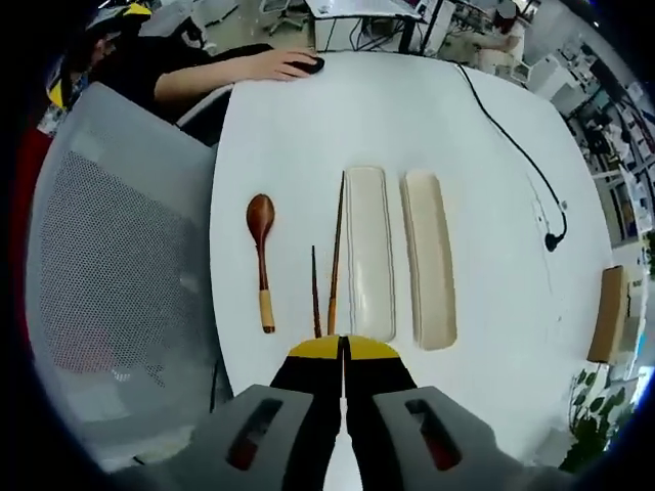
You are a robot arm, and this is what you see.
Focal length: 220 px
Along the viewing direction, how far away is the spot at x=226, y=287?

260 millimetres

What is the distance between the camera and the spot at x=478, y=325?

247 millimetres

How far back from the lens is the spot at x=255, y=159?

308 millimetres

